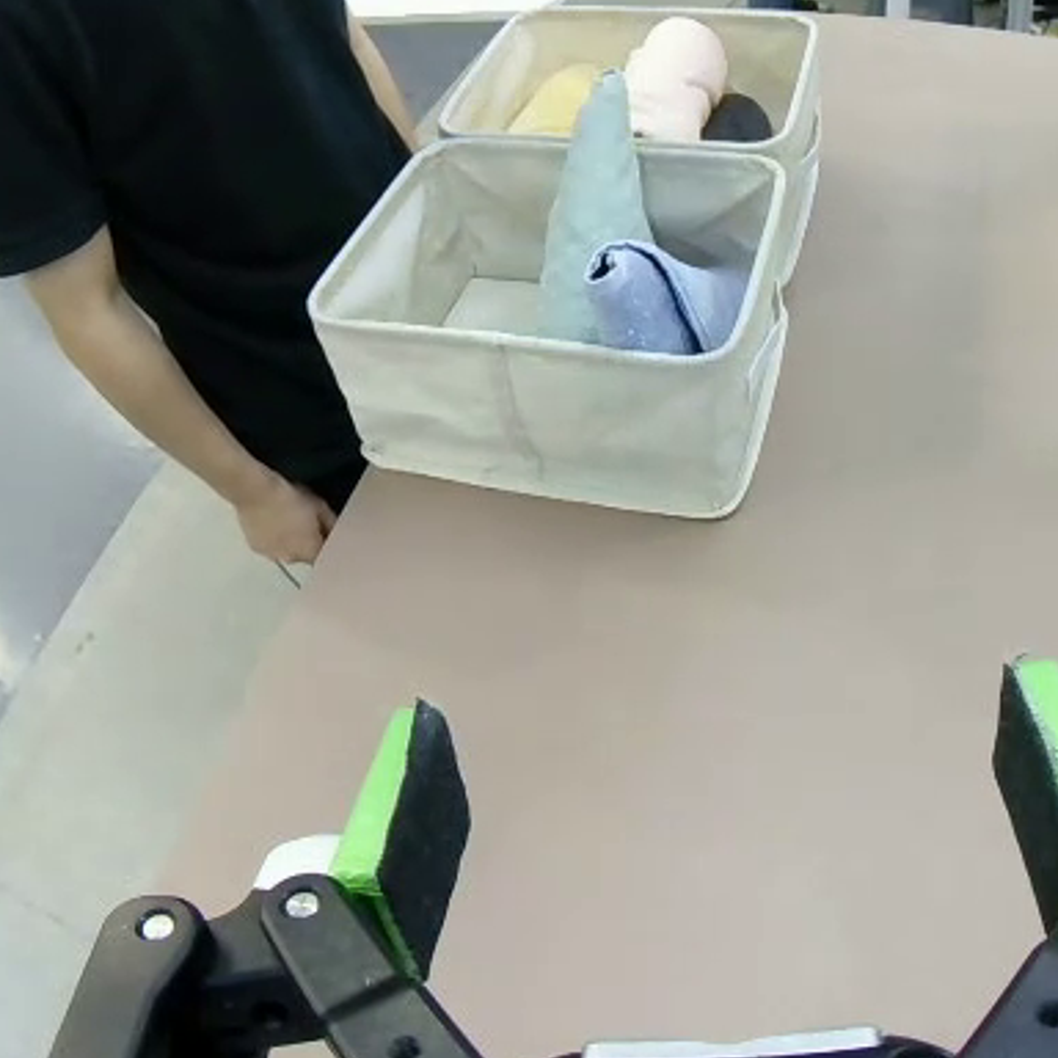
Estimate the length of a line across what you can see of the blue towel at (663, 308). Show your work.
Actual size: about 5.6 cm
Opposite edges: (660, 350), (669, 254)
Size in pixels = sqrt((669 - 660)^2 + (350 - 254)^2) = 96 px
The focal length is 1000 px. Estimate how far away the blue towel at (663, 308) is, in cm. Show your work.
Depth = focal length * actual size / size in pixels = 1000 * 5.6 / 96 = 58.3 cm
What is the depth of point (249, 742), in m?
0.565
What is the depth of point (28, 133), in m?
0.586
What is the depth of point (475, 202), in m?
0.779
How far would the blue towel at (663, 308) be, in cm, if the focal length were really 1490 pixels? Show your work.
Depth = focal length * actual size / size in pixels = 1490 * 5.6 / 96 = 86.9 cm
